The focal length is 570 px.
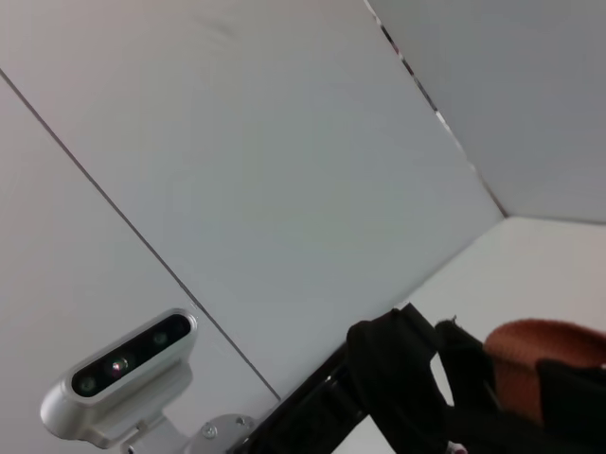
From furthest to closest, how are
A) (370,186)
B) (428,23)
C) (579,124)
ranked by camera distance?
(370,186)
(428,23)
(579,124)

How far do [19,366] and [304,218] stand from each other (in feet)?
1.231

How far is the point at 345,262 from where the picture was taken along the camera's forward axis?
75.8 cm

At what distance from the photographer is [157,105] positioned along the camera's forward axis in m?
0.671

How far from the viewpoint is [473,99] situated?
0.677 m

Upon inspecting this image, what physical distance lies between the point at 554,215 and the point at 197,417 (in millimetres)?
507

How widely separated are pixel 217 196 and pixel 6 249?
0.241 m

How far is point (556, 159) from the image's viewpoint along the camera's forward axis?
0.626m

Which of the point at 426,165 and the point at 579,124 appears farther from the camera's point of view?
the point at 426,165

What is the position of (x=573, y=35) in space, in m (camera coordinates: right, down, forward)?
(0.224, -0.165, 0.493)

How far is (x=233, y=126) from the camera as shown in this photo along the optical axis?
697 millimetres

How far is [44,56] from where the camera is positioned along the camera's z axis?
2.085 feet

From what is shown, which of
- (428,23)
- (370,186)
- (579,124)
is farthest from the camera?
(370,186)

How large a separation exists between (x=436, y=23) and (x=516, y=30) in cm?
11.8

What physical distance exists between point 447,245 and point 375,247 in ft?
0.349

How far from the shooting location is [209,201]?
70.0 centimetres

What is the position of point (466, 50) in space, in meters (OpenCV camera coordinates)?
(0.170, -0.194, 0.628)

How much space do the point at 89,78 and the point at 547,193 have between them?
54.3cm

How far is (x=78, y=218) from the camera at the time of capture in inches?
26.07

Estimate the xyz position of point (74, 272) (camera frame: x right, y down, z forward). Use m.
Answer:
(-0.272, 0.051, 0.668)

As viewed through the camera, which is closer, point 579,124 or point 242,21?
point 579,124

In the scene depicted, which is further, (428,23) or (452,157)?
(452,157)

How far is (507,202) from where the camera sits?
77.1 centimetres
